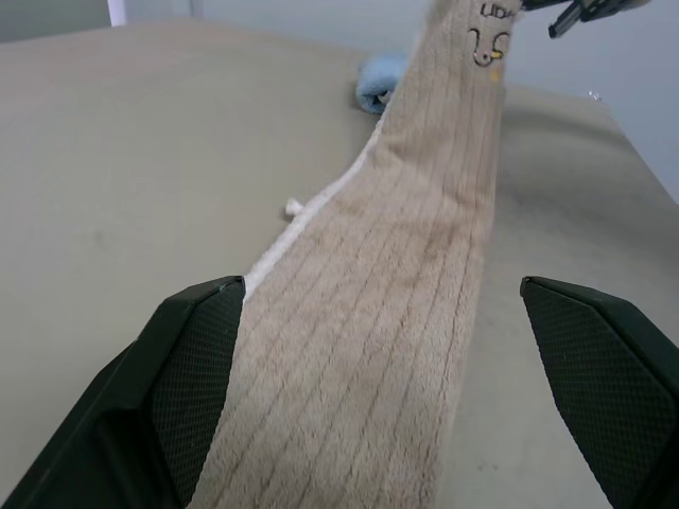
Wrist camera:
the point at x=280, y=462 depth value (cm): 14.6
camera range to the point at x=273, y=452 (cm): 14.8
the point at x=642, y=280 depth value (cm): 27.0
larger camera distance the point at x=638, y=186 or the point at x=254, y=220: point at x=638, y=186
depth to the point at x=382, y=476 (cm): 14.7
